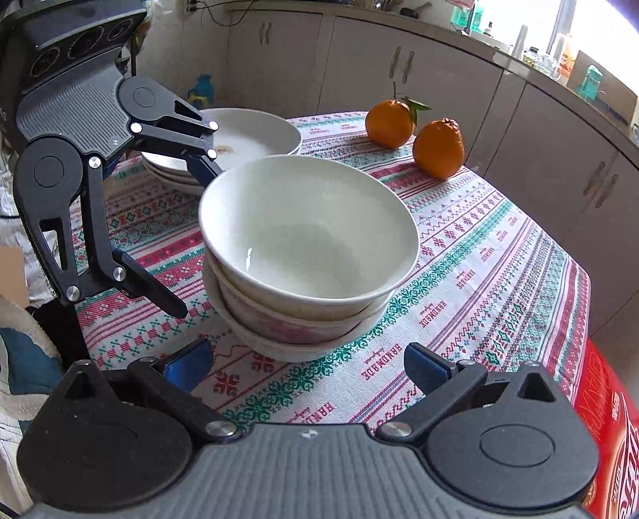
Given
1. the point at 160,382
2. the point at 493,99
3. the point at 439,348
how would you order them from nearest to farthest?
the point at 160,382 → the point at 439,348 → the point at 493,99

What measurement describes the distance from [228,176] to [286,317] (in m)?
0.080

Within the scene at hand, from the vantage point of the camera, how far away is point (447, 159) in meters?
0.371

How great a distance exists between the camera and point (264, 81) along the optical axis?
4.703ft

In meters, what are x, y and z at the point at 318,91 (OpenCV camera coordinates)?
(0.046, -0.873, 1.232)

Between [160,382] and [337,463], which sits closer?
[337,463]

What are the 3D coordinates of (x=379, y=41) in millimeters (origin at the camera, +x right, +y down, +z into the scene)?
(276, -919, 886)

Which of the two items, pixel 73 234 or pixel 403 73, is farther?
pixel 403 73

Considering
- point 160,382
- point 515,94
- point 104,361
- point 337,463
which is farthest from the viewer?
point 515,94

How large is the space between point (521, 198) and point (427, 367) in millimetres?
1051

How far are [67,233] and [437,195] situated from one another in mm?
407

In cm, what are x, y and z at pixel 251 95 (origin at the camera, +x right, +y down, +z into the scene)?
(-35.5, -109.9, 156.6)

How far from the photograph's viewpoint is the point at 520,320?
0.253 metres

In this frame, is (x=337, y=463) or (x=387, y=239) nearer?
(x=337, y=463)

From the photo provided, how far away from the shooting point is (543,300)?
0.916 ft

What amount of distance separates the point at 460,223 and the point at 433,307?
0.525 ft

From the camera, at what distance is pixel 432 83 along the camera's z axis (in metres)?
0.854

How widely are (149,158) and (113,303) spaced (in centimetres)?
15.0

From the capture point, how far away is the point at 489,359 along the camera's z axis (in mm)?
214

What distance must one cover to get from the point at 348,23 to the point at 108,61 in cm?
125.5

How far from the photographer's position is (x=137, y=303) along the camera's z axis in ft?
0.645

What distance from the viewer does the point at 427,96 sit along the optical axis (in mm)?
897

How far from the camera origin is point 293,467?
44 millimetres
